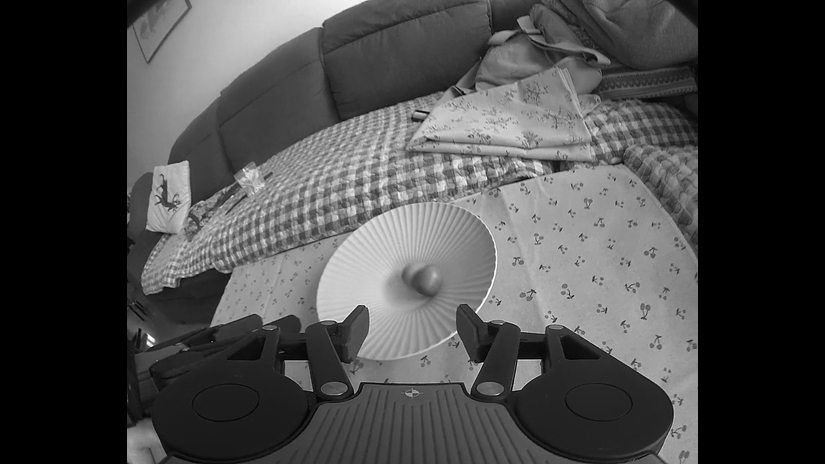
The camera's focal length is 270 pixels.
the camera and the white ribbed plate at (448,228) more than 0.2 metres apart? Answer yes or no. Yes
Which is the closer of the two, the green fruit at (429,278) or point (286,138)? The green fruit at (429,278) is nearer the lens.
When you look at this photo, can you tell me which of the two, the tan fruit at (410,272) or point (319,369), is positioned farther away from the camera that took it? It would be the tan fruit at (410,272).
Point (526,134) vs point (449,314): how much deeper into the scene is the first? 0.131 metres farther.
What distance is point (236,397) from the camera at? That's 0.046 metres.
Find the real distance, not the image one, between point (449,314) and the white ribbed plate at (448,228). Just about 0.115 metres.
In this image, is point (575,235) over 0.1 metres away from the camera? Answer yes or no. Yes
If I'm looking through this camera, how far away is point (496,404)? Estimated at 0.050 metres.
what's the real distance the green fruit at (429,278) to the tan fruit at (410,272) It comes to 0.026 metres.
